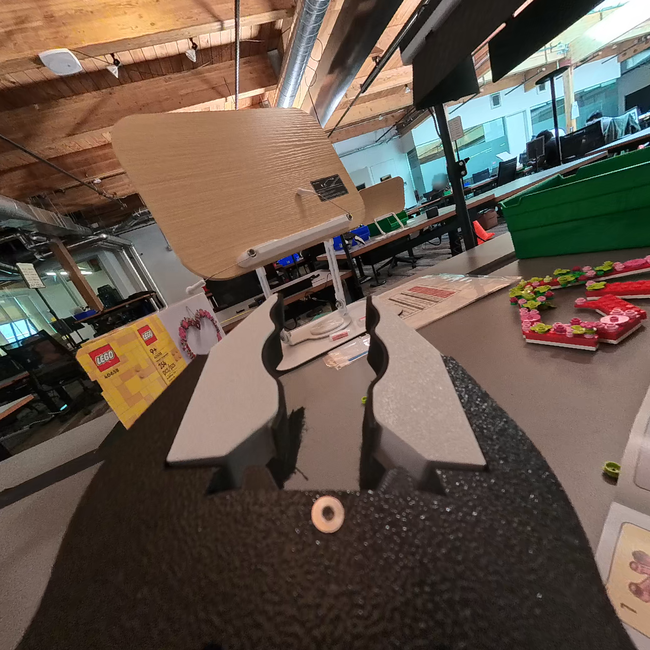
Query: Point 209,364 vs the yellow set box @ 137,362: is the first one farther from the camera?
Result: nope
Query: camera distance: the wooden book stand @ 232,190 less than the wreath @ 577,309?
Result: nope
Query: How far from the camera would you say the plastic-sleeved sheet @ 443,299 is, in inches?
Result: 17 inches
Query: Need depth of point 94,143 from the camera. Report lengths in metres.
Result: 4.08 metres
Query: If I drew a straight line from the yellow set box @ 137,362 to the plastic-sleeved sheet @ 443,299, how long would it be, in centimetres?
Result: 42 centimetres
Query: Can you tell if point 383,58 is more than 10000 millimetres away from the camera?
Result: nope
